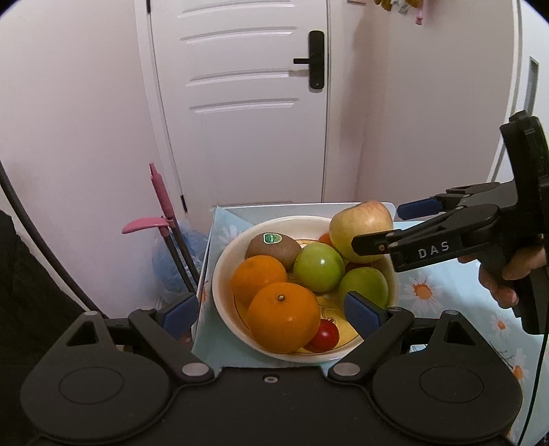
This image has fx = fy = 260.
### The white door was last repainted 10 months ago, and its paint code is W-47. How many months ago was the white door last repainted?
10 months

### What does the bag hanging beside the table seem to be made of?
thin plastic

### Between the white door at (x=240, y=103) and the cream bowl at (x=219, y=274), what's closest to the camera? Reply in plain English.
The cream bowl is closest.

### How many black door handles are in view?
one

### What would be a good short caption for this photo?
Robot gripper reaching over a bowl of fruit

